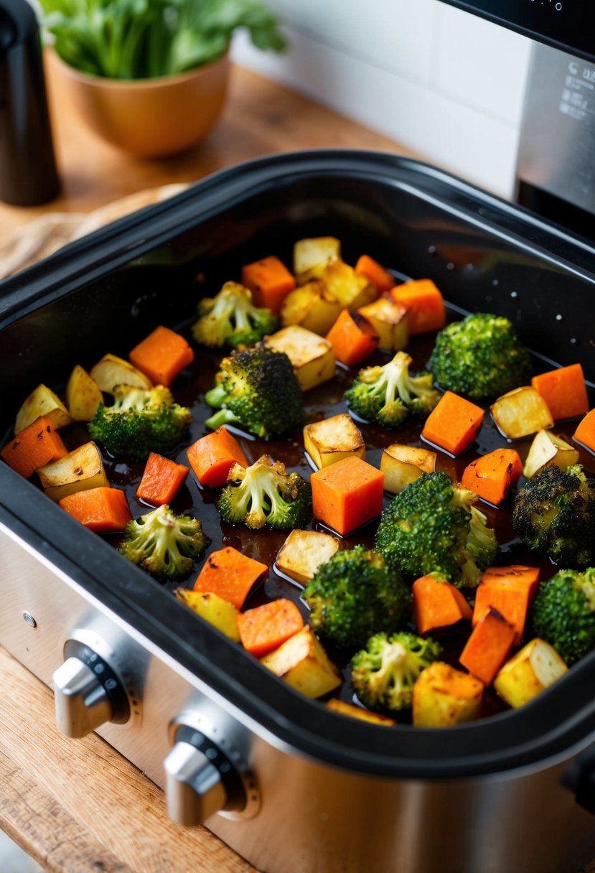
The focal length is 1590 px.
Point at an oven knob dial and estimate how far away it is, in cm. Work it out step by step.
Location: (87, 693)
Edge pixels: (79, 643), (93, 730)
Apparent size = √((93 − 79)² + (730 − 643)²) = 88 px
Actual size ≈ 3.7 cm
Distance from the camera = focal length × actual size / apparent size = 1590 × 3.7 / 88 = 66.9 cm
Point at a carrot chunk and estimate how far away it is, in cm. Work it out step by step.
Location: (507, 594)
Edge pixels: (474, 626), (525, 566)
Apparent size = √((525 − 474)² + (626 − 566)²) = 79 px
Actual size ≈ 3.6 cm
Distance from the camera = focal length × actual size / apparent size = 1590 × 3.6 / 79 = 72.5 cm
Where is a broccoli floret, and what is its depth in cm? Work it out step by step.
Location: (436, 532)
Edge pixels: (387, 505), (492, 562)
Apparent size = √((492 − 387)² + (562 − 505)²) = 119 px
Actual size ≈ 5.6 cm
Distance from the camera = focal length × actual size / apparent size = 1590 × 5.6 / 119 = 74.8 cm
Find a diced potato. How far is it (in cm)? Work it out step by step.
Location: (303, 664)
Edge pixels: (278, 647), (336, 687)
Apparent size = √((336 − 278)² + (687 − 647)²) = 70 px
Actual size ≈ 3.1 cm
Distance from the camera = focal length × actual size / apparent size = 1590 × 3.1 / 70 = 70.4 cm
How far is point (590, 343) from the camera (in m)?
0.86
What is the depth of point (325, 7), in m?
1.11
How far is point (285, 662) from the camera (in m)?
0.70
